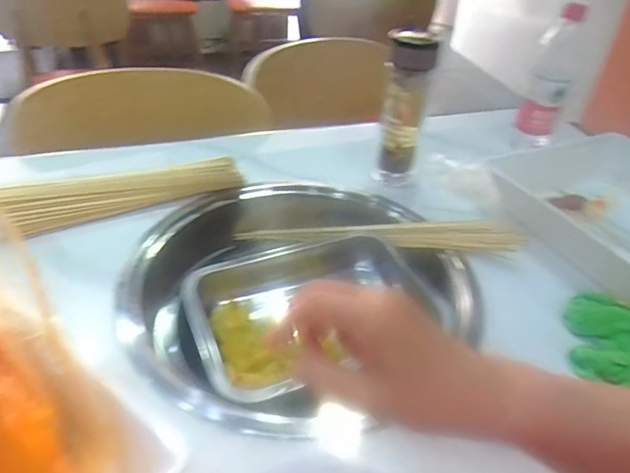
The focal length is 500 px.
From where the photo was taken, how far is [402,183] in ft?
2.435

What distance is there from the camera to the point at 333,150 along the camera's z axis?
764 mm

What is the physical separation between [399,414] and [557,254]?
438 mm

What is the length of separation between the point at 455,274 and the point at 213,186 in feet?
1.122

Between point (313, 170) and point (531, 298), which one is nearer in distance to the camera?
point (531, 298)

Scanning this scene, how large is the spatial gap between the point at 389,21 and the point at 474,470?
5.091 ft

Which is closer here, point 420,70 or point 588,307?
point 588,307

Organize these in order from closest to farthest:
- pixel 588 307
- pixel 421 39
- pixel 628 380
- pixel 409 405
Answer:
1. pixel 409 405
2. pixel 628 380
3. pixel 588 307
4. pixel 421 39

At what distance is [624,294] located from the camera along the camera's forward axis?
1.798 ft

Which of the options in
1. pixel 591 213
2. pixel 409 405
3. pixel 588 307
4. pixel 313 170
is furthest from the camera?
pixel 313 170

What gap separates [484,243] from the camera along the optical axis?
62.0 cm

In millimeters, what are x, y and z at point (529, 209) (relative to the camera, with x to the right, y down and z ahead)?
(278, -34, 653)

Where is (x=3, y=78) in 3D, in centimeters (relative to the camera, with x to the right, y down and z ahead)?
(-123.6, -62.4, 199.4)

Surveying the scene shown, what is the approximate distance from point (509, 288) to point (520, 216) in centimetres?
15.8

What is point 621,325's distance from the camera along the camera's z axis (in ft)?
1.663

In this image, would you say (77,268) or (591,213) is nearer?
(77,268)

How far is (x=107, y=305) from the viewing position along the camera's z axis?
20.64 inches

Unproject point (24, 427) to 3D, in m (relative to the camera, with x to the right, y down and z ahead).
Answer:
(-0.184, 0.121, 0.318)

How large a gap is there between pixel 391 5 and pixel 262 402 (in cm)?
151.2

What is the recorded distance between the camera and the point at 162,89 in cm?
82.4

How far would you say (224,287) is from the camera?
2.263ft

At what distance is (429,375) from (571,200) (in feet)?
1.707

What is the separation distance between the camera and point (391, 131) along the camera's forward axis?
710 millimetres
